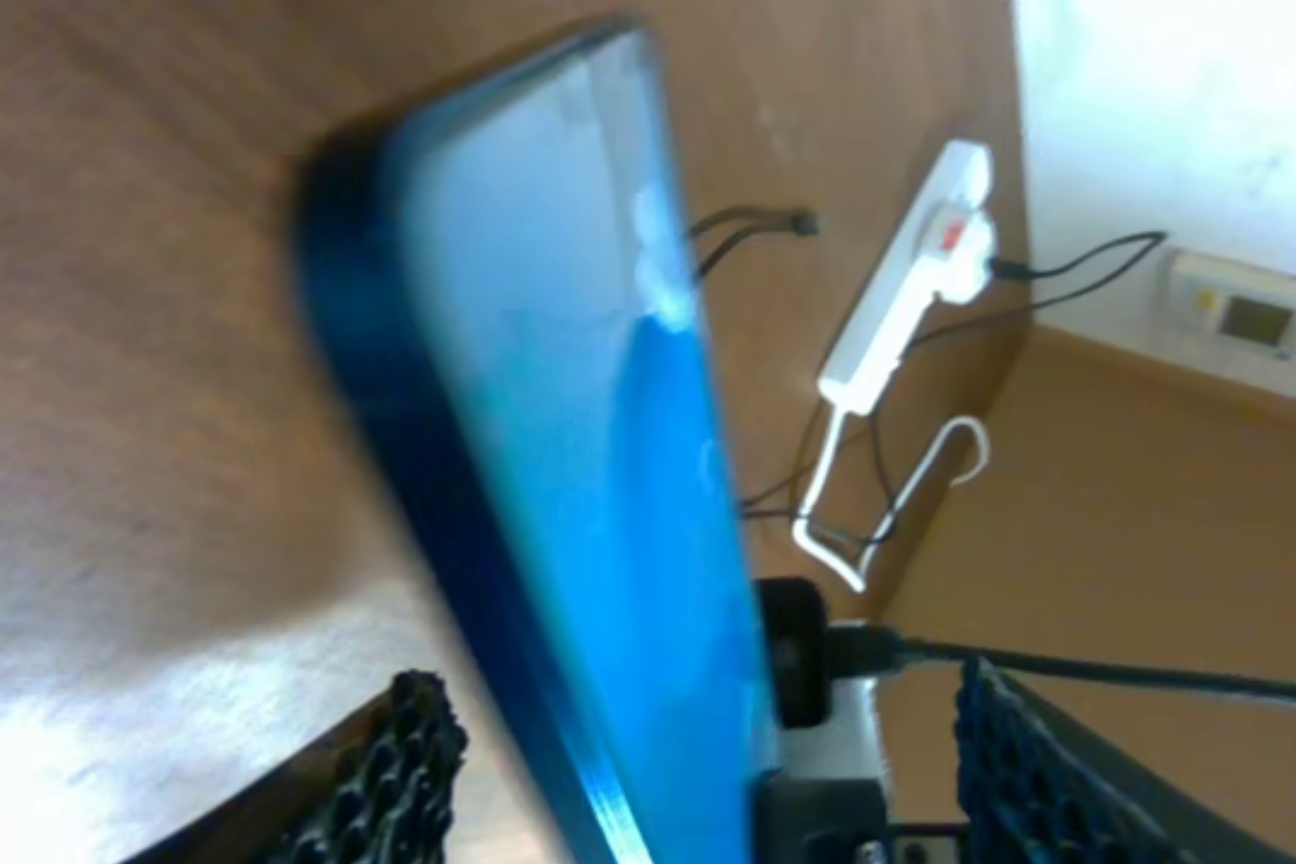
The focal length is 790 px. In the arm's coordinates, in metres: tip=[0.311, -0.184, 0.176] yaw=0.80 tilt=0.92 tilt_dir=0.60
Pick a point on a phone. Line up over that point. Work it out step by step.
Phone: at (500, 278)
Spot straight below the gripper: (101, 291)
Error right in the picture ≈ -0.015 m (measured in the arm's xy plane; from this camera angle, the point appears right of the landing spot)
Error up in the picture ≈ 0.060 m
Picture right, in the arm's axes = (cos(yaw), sin(yaw)) = (cos(0.80), sin(0.80)) = (0.697, 0.717)
Picture up, in the arm's axes = (-sin(yaw), cos(yaw)) = (-0.717, 0.697)
Move = error right × picture right + error up × picture up = -0.015 × (0.697, 0.717) + 0.060 × (-0.717, 0.697) = (-0.053, 0.031) m
New position = tip + move = (0.311, -0.184) + (-0.053, 0.031) = (0.258, -0.153) m
Length of the move = √((-0.053)² + 0.031²) = 0.061 m
Lined up before the move (within 0.02 m)? 0.061 ≥ 0.02, so no
